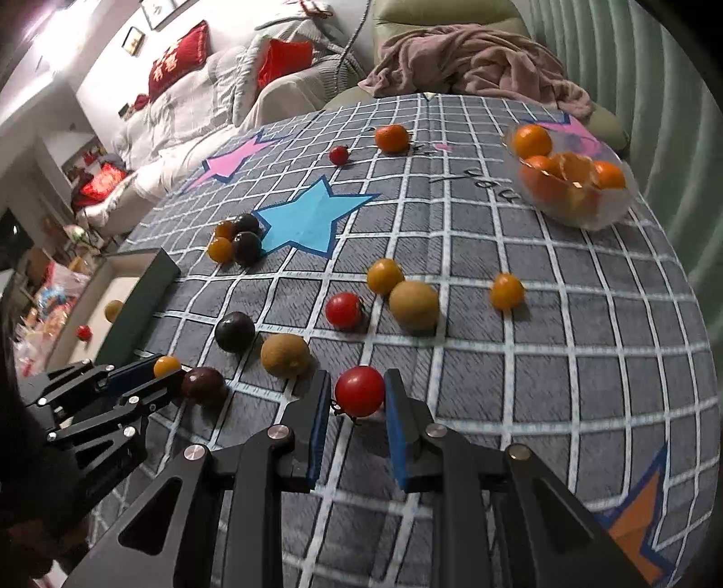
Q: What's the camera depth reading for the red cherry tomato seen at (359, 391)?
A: 10.7 centimeters
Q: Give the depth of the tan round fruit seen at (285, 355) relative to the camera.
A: 13.9 centimeters
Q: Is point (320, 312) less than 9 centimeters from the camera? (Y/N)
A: N
